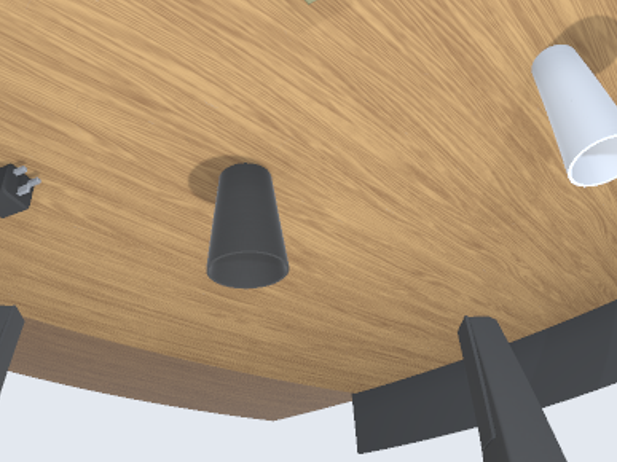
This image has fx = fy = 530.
Which object has the greater depth, the charger located at (7, 190) or the cup located at (584, 118)?
Answer:
The charger.
Which is nearer to us in this shot, pixel (144, 115) or pixel (198, 321)?
Answer:
Pixel (144, 115).
Please give distance of pixel (141, 61) from the charger located at (7, 190). Round it.
Answer:
20 cm.
I need to know which of pixel (172, 305) and pixel (141, 61) is farther from the camera.
Answer:
Pixel (172, 305).
